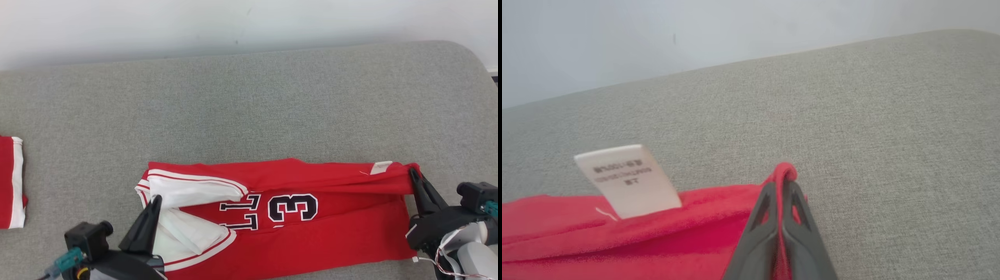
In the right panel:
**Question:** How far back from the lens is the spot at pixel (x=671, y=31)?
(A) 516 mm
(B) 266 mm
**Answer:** (A) 516 mm

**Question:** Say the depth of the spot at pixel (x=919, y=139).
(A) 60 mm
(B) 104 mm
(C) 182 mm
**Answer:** (C) 182 mm

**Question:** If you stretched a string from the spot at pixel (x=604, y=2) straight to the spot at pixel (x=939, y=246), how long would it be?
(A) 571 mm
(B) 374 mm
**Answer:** (A) 571 mm

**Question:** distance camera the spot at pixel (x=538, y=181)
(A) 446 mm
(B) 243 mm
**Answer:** (B) 243 mm

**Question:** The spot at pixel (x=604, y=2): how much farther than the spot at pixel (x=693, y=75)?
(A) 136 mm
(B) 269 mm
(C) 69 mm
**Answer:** (A) 136 mm

